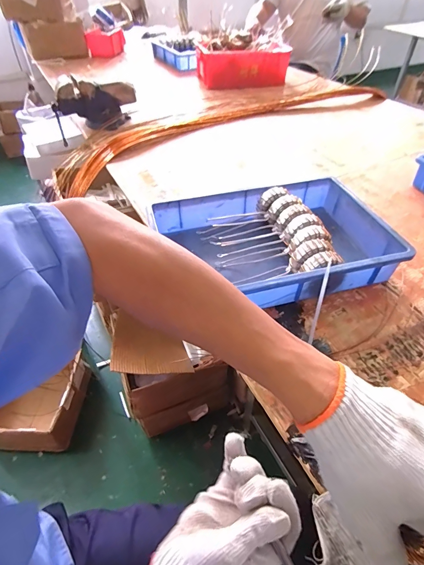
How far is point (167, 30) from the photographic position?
2.278 m

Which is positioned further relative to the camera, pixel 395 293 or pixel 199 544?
pixel 395 293

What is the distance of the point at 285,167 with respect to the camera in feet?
3.149

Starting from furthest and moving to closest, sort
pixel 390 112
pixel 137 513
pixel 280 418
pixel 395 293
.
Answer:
pixel 390 112, pixel 395 293, pixel 137 513, pixel 280 418

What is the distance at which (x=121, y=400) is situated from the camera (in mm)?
1243

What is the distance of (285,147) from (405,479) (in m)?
0.991

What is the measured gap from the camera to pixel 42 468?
108.2 centimetres

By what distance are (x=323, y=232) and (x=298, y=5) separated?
1.860 m

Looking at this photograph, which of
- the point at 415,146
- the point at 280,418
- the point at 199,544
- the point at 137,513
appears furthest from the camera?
the point at 415,146

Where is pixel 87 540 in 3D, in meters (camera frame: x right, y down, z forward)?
(-0.177, 0.367, 0.464)

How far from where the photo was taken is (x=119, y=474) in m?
1.066

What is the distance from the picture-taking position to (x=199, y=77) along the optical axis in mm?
1596

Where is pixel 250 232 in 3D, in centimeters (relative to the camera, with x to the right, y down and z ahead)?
(7.8, -10.2, 66.3)

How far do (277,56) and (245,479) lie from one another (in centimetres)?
159.8

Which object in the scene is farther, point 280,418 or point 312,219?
point 312,219

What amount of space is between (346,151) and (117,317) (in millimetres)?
898

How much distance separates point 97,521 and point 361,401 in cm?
46.5

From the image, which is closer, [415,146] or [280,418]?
[280,418]

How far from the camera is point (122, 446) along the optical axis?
1128 mm

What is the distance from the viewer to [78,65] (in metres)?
1.775

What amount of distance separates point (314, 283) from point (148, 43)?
223.4 centimetres

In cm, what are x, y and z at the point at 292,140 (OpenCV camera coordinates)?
(25.7, -45.6, 104.7)

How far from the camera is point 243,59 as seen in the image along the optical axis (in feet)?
4.533
